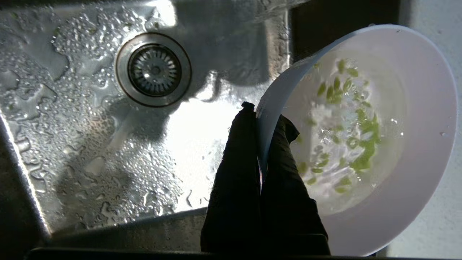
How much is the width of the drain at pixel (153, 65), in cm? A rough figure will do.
Roughly 11 cm.
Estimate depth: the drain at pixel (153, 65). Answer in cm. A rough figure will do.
Roughly 36 cm.
